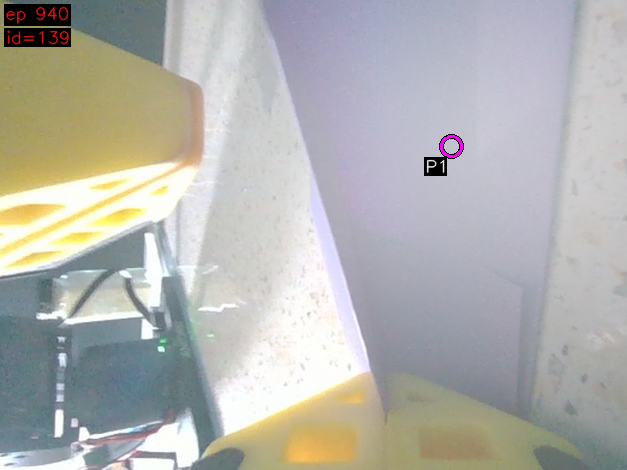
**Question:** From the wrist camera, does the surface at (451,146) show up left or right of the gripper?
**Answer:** right

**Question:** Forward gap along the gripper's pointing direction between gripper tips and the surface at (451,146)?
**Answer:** ~0.020 m

